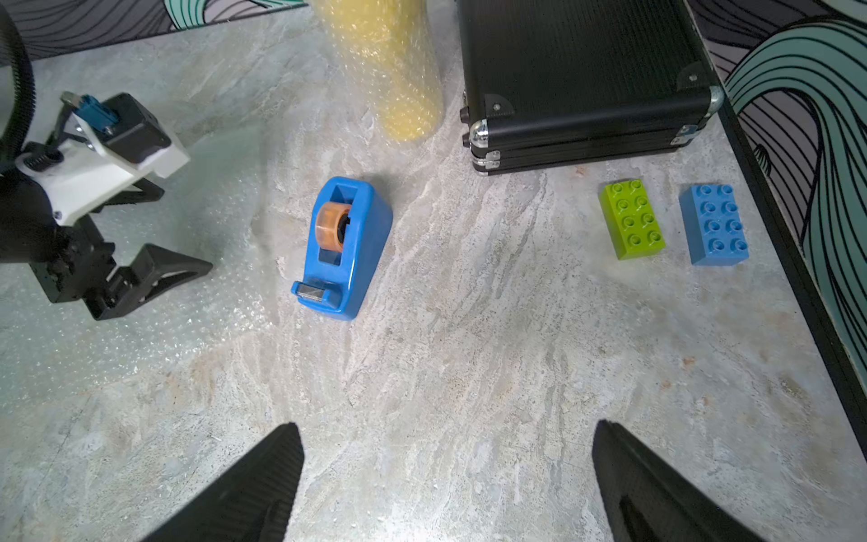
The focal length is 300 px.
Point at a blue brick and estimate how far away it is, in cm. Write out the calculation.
Location: (714, 225)
Opposite edges: (705, 184), (722, 265)
Apparent size = sqrt((722 - 705)**2 + (265 - 184)**2) = 83 px
True size ~ 6.8 cm
Distance from the camera = focal length * true size / apparent size = 300 * 6.8 / 83 = 24.6 cm
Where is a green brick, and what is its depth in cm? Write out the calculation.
Location: (633, 218)
Opposite edges: (619, 182), (643, 257)
Apparent size = sqrt((643 - 619)**2 + (257 - 182)**2) = 79 px
True size ~ 6.7 cm
Distance from the camera = focal length * true size / apparent size = 300 * 6.7 / 79 = 25.4 cm
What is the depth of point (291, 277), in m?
0.312
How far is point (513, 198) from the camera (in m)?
0.312
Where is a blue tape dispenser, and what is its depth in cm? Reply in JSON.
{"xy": [342, 244], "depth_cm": 27.4}
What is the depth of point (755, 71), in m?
0.332
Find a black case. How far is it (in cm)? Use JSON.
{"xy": [582, 79], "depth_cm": 26.8}
